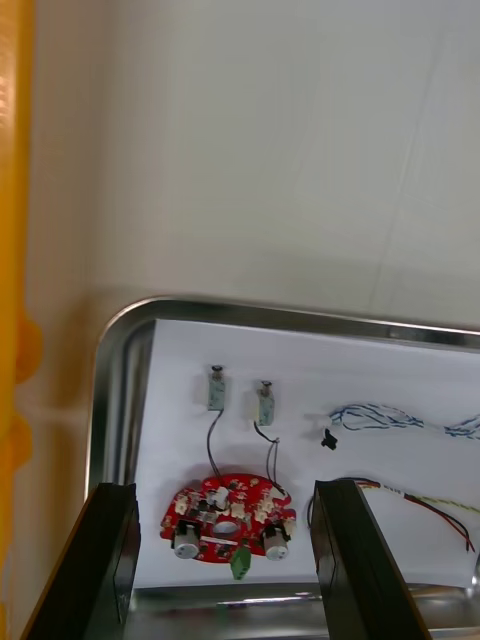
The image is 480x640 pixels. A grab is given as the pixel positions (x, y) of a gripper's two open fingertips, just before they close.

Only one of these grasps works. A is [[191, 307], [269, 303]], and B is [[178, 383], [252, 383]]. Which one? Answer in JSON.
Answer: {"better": "B", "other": "misses"}

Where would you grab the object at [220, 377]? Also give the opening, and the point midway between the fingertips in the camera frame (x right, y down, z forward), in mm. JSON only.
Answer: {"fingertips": [[190, 382], [241, 383]], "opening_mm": 32, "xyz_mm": [-9, 46, 249]}

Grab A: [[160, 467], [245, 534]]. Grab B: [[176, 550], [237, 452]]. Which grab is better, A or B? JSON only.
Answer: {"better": "B", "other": "finger_hits_object"}

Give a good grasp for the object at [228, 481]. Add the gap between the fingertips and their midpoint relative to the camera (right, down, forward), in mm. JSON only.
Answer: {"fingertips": [[218, 451], [300, 520]], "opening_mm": 90, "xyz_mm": [22, 125, 275]}

